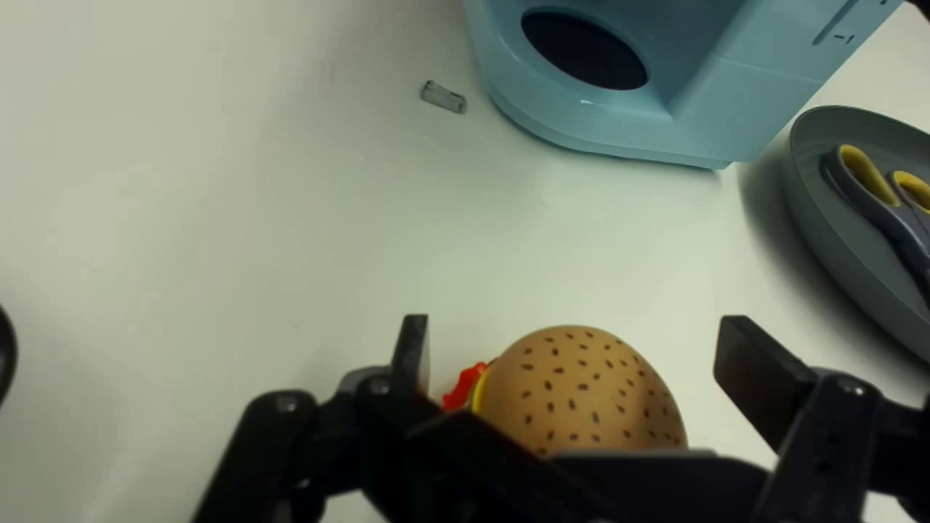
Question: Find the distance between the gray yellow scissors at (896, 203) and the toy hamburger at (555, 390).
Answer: 14.2 in

